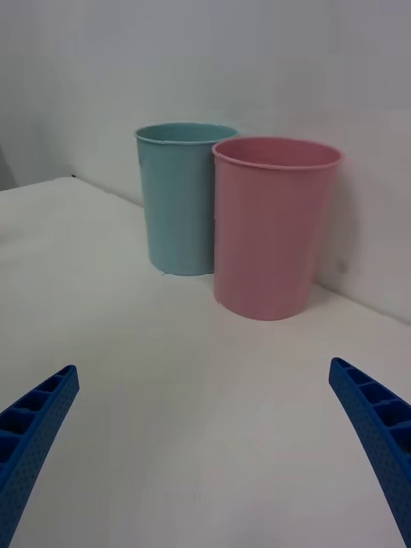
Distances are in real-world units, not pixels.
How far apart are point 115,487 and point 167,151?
1.314ft

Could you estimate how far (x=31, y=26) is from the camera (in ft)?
2.941

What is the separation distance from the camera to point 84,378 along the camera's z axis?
39.6 cm

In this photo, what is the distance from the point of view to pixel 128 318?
0.485m

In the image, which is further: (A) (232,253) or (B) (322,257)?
(B) (322,257)

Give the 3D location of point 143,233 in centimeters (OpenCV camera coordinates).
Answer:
(-12.5, -9.2, 71.9)

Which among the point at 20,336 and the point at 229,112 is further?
the point at 229,112

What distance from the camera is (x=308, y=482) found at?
0.981ft

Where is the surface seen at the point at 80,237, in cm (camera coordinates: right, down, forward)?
(-25.4, -8.1, 70.0)

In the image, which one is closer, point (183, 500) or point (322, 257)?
point (183, 500)

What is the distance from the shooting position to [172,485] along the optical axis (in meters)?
0.297

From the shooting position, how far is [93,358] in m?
0.422

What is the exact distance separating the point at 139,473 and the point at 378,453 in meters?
0.264

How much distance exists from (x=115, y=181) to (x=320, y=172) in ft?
2.134

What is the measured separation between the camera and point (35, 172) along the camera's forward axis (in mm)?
1263

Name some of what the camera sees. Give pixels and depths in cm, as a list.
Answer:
- pink bin (272,226): 40.3 cm
- light blue bin (180,198): 50.3 cm

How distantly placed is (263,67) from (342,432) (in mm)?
495

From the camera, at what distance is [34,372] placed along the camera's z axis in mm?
400
